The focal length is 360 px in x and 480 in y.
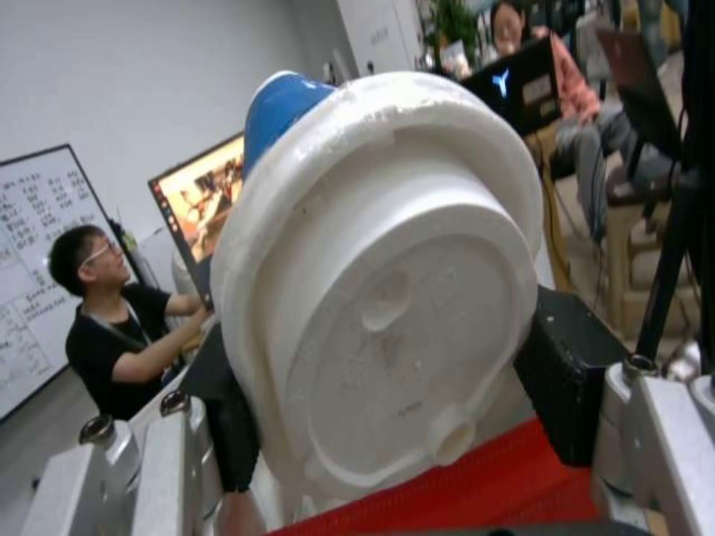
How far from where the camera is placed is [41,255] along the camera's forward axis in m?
2.025

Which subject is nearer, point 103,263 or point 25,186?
point 103,263

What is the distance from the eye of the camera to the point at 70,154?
2259 mm

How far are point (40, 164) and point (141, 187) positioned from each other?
63.3 cm

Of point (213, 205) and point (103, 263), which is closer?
point (213, 205)

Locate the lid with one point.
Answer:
(388,298)

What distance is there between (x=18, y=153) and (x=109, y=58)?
883 mm

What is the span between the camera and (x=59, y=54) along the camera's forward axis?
2.337 metres

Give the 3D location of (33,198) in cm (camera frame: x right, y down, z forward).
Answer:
(-182.8, -32.1, 204.6)

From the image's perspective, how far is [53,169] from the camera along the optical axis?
2161 mm

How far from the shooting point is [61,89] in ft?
7.605

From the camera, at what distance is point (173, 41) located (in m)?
3.170

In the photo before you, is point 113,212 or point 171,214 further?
point 113,212

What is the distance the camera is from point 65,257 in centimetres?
144.2

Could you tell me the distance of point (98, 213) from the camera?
2.342m

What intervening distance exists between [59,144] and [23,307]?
820 mm

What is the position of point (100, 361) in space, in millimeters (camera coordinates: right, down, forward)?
(-1018, 263, 1438)

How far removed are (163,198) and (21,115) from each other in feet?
5.930
